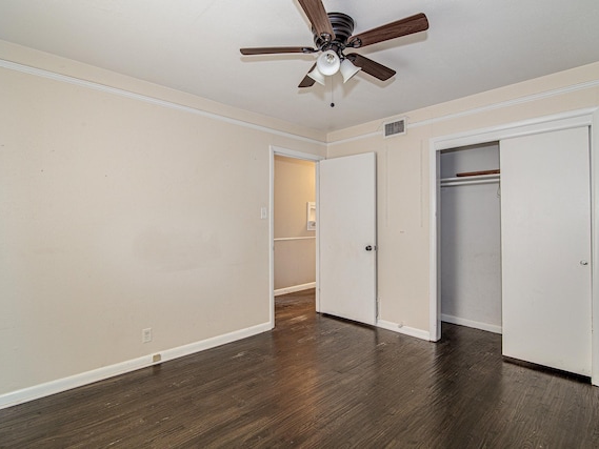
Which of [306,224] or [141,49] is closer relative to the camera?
[141,49]

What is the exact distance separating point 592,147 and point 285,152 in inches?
115

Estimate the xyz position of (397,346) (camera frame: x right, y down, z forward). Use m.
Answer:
(1.00, 1.24, 3.40)

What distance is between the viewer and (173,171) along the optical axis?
10.3ft

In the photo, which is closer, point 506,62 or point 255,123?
point 506,62

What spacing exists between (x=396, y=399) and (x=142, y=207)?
2.57m

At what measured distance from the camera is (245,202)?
371cm

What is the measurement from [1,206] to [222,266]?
5.89ft

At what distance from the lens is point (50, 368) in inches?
99.3

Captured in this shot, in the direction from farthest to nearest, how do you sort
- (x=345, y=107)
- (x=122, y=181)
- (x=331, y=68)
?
1. (x=345, y=107)
2. (x=122, y=181)
3. (x=331, y=68)

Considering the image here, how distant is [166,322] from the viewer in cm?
312

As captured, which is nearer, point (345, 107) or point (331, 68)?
point (331, 68)

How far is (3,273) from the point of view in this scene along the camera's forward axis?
2.36 m

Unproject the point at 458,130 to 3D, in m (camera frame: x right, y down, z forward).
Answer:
(1.61, -0.95, 3.36)

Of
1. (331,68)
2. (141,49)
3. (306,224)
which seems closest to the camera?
(331,68)

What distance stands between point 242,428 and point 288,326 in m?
1.96

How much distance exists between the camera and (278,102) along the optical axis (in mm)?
3420

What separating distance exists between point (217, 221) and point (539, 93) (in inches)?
125

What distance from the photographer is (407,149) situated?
147 inches

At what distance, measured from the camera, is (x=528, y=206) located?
2929 mm

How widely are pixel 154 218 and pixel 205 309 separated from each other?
3.41ft

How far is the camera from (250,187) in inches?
147

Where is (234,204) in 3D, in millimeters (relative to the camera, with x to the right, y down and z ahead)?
(-698, -216, 3613)
